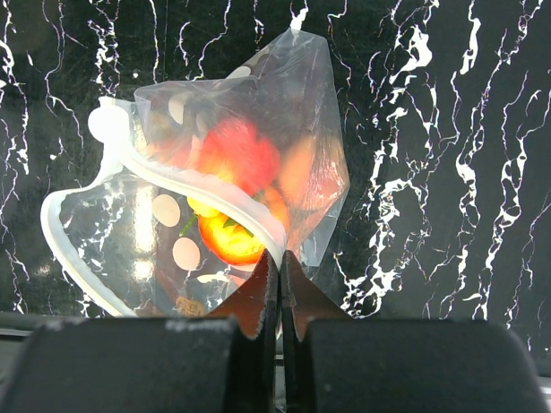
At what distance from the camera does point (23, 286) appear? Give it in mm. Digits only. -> 415
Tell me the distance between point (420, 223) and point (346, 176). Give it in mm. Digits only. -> 105
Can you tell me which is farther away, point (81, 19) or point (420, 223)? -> point (420, 223)
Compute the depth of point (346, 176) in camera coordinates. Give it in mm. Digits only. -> 383
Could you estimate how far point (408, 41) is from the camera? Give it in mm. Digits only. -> 349
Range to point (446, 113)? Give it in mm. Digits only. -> 367
